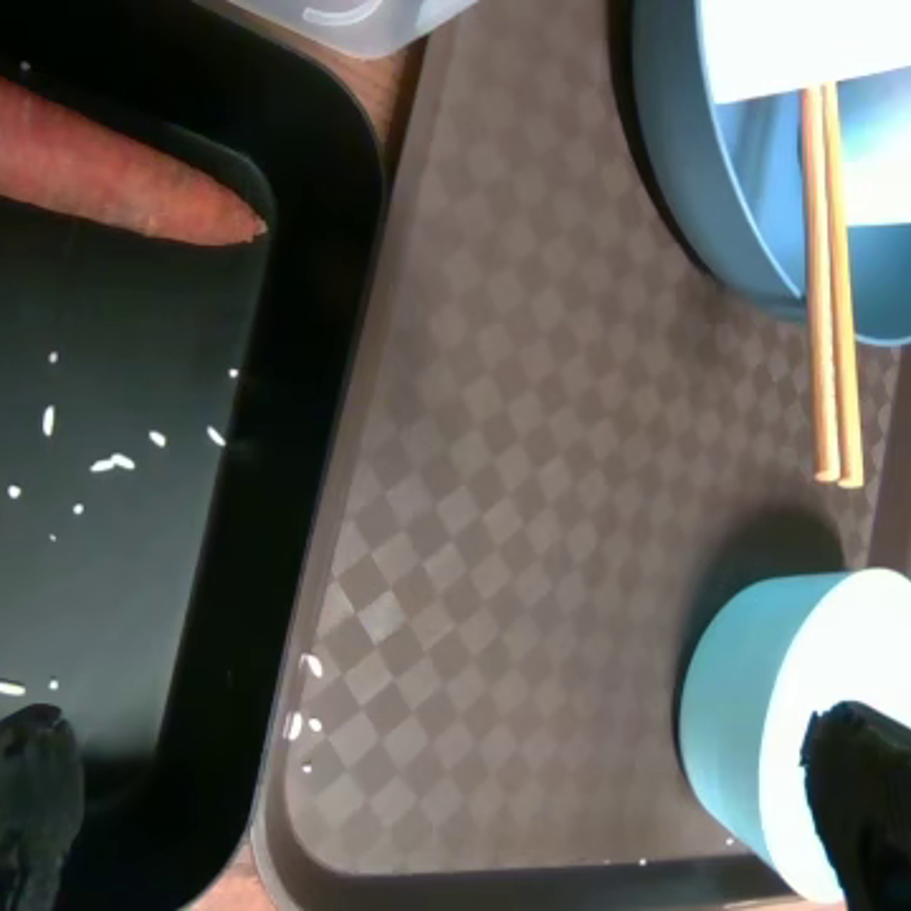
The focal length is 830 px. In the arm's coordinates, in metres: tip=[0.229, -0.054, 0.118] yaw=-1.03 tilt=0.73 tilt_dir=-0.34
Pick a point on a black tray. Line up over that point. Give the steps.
Black tray: at (87, 608)
Spot straight below the gripper: (144, 585)
Gap right in the picture: about -0.012 m
Gap up in the picture: about -0.004 m
Picture right, in the arm's axes = (cos(yaw), sin(yaw)) = (cos(-1.03), sin(-1.03)) = (0.515, -0.857)
Picture up, in the arm's axes = (-sin(yaw), cos(yaw)) = (0.857, 0.515)
Move = gap right * picture right + gap up * picture up = -0.012 * (0.515, -0.857) + (-0.004) * (0.857, 0.515) = (-0.010, 0.008) m
New position = tip + move = (0.229, -0.054) + (-0.010, 0.008) = (0.219, -0.046) m
Length of the move = sqrt((-0.010)^2 + 0.008^2) = 0.013 m
Lined up already (within 0.02 m)? 0.013 < 0.02, so yes
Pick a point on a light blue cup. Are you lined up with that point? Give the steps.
Light blue cup: at (818, 641)
Spot straight below the gripper: (144, 585)
Gap right in the picture: about 0.207 m
Gap up in the picture: about -0.030 m
Picture right, in the arm's axes = (cos(yaw), sin(yaw)) = (cos(-1.03), sin(-1.03)) = (0.515, -0.857)
Picture up, in the arm's axes = (-sin(yaw), cos(yaw)) = (0.857, 0.515)
Move = gap right * picture right + gap up * picture up = 0.207 * (0.515, -0.857) + (-0.030) * (0.857, 0.515) = (0.081, -0.193) m
New position = tip + move = (0.229, -0.054) + (0.081, -0.193) = (0.310, -0.247) m
Length of the move = sqrt(0.081^2 + (-0.193)^2) = 0.209 m
Lined up (within 0.02 m)? 0.209 >= 0.02, so no
